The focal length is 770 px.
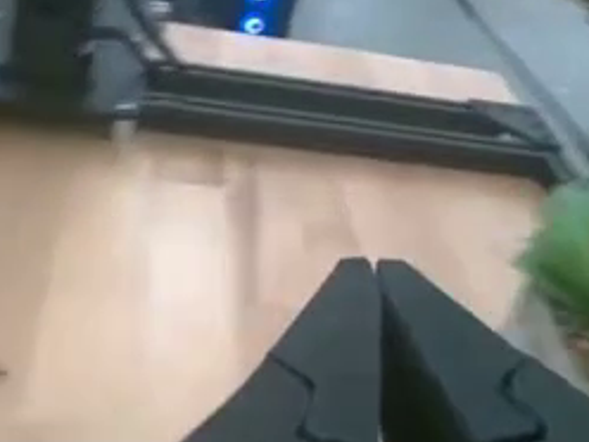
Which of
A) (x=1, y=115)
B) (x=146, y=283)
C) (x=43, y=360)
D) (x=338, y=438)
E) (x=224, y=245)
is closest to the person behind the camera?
(x=338, y=438)

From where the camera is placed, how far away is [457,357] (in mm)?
76

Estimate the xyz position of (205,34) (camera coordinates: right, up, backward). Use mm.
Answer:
(-76, 161, -659)

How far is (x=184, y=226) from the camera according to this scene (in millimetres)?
444

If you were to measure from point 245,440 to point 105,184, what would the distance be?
1.372 feet

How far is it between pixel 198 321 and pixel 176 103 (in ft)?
0.627

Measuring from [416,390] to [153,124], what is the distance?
459 millimetres

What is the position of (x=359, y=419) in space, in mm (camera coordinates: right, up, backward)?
(5, -16, -65)

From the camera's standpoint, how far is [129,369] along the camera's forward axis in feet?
1.155

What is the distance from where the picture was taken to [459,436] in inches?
2.65

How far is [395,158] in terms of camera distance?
0.559 meters

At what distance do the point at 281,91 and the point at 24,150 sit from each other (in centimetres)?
19.1

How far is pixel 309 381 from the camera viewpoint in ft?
0.232

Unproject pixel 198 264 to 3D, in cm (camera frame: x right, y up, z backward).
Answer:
(-5.2, -2.3, -42.0)

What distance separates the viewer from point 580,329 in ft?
0.790

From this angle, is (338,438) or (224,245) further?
(224,245)

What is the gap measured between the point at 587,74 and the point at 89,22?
10.762ft

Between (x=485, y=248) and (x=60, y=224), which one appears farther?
(x=485, y=248)

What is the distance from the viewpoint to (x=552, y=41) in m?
3.614

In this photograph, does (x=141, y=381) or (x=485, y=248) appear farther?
(x=485, y=248)

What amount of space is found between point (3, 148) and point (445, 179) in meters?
0.299

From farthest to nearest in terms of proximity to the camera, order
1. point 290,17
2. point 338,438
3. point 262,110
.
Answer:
1. point 290,17
2. point 262,110
3. point 338,438

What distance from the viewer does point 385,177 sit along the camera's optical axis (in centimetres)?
53.8
